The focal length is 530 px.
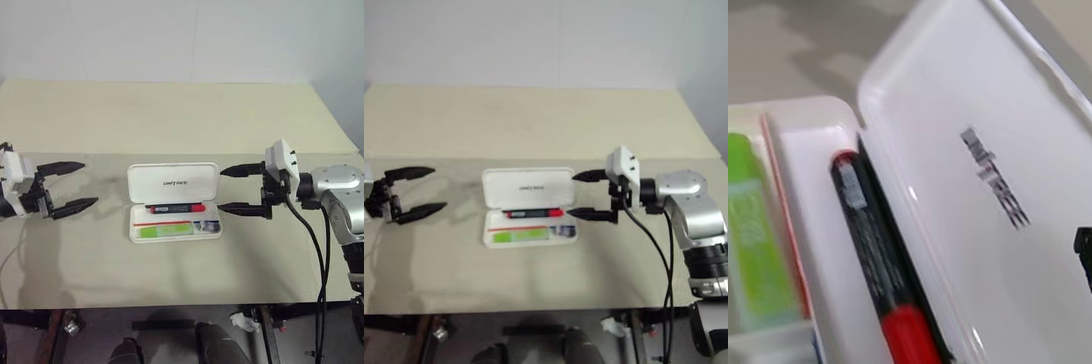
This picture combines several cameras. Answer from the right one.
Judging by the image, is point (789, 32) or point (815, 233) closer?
point (815, 233)

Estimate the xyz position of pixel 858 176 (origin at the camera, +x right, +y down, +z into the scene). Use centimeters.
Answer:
(-2.4, -0.3, 24.7)

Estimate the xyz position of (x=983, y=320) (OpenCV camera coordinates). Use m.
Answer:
(0.027, 0.052, 0.198)

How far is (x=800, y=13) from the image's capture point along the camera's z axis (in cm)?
39.6

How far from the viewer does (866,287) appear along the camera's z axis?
222mm

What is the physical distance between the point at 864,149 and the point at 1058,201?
11.1 centimetres

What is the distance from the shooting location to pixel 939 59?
0.863 feet

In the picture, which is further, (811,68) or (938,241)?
(811,68)

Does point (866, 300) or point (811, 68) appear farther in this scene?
point (811, 68)

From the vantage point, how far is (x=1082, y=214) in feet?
0.607

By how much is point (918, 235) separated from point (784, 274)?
6.1 centimetres

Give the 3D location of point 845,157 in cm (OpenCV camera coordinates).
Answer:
(-3.1, -1.2, 25.4)

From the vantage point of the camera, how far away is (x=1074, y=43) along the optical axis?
430 millimetres

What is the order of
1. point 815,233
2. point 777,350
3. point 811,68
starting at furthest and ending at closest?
point 811,68
point 815,233
point 777,350

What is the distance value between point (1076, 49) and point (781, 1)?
0.753ft

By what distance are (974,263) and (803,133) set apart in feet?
0.424

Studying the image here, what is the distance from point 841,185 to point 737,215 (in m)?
0.050

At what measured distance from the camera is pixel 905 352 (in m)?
0.192

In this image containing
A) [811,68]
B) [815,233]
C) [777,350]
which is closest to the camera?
[777,350]

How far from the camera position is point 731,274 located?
0.213m

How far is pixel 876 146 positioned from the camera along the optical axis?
26.9 cm

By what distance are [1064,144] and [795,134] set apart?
0.485ft

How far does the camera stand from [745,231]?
0.722 ft
